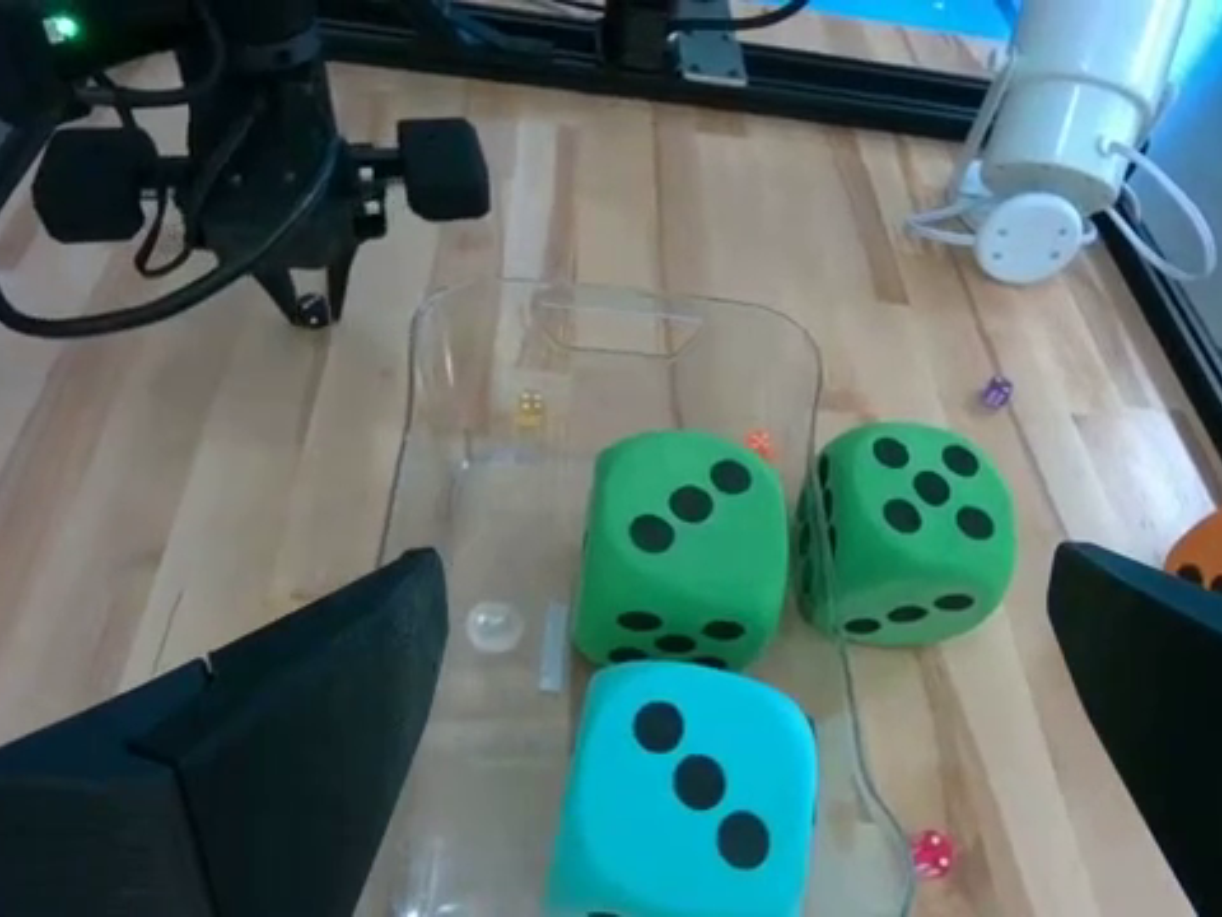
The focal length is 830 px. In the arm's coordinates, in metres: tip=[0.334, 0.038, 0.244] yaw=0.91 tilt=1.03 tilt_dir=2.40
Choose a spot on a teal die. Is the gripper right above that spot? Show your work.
Teal die: at (688, 803)
Where the gripper would land: (652, 881)
Error right in the image ≈ 0.010 m
Error up in the image ≈ 0.023 m
Image right, in the arm's axes = (cos(yaw), sin(yaw)) = (cos(0.91), sin(0.91)) = (0.614, 0.790)
Image up, in the arm's axes = (-sin(yaw), cos(yaw)) = (-0.790, 0.614)
Move = error right × image right + error up × image up = 0.010 × (0.614, 0.790) + 0.023 × (-0.790, 0.614) = (-0.012, 0.022) m
Target = tip + move = (0.334, 0.038) + (-0.012, 0.022) = (0.322, 0.060) m
Length of the move = √((-0.012)² + 0.022²) = 0.025 m
Lined up (within 0.02 m)? 0.025 ≥ 0.02, so no
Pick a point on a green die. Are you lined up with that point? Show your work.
Green die: at (683, 571)
Where the gripper would land: (652, 881)
Error right in the image ≈ 0.008 m
Error up in the image ≈ 0.104 m
Image right, in the arm's axes = (cos(yaw), sin(yaw)) = (cos(0.91), sin(0.91)) = (0.614, 0.790)
Image up, in the arm's axes = (-sin(yaw), cos(yaw)) = (-0.790, 0.614)
Move = error right × image right + error up × image up = 0.008 × (0.614, 0.790) + 0.104 × (-0.790, 0.614) = (-0.077, 0.070) m
Target = tip + move = (0.334, 0.038) + (-0.077, 0.070) = (0.257, 0.108) m
Length of the move = √((-0.077)² + 0.070²) = 0.104 m
Lined up (within 0.02 m)? 0.104 ≥ 0.02, so no
